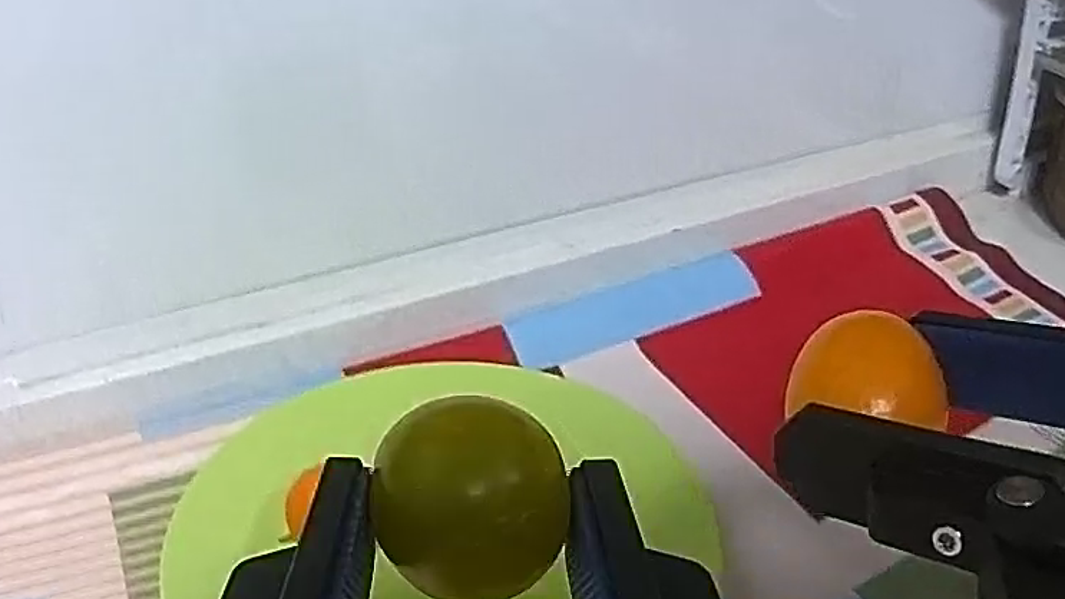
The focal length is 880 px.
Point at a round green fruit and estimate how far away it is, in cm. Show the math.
Pixel: (469, 500)
Edge pixels: (370, 501), (568, 501)
Size in pixels = 568 − 370 = 198 px
Real size ≈ 2.6 cm
Distance from the camera = focal length × real size / size in pixels = 880 × 2.6 / 198 = 11.6 cm
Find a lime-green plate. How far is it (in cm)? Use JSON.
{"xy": [667, 493], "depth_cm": 34.6}
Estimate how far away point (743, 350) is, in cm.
45.1
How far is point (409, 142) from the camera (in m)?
0.413
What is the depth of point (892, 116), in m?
0.557
